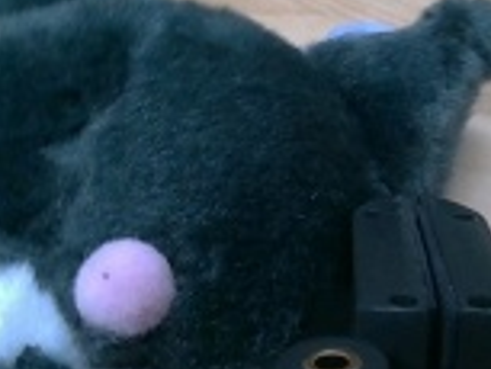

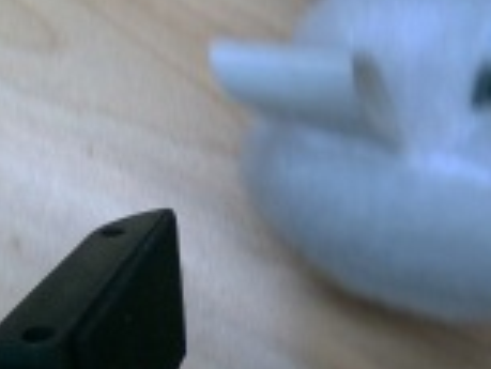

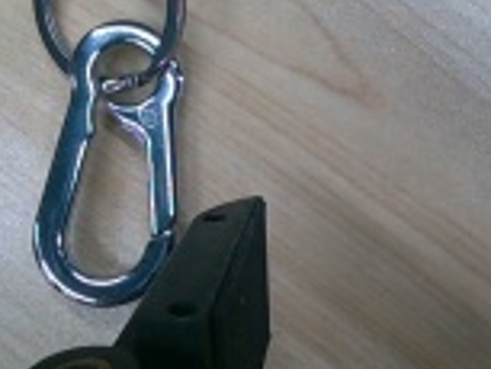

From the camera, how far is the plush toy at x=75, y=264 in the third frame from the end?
Around 0.079 m.

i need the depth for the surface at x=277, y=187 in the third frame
Roughly 0.125 m from the viewpoint.

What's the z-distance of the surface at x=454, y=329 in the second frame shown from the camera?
About 0.129 m from the camera.

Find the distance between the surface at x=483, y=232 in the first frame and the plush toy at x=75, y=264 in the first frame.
Estimated: 0.048 m.

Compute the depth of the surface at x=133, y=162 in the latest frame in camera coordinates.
Approximately 0.130 m.

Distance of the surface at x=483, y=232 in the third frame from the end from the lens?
It's 0.085 m away.

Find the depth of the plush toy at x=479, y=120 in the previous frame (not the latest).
0.076 m or so.

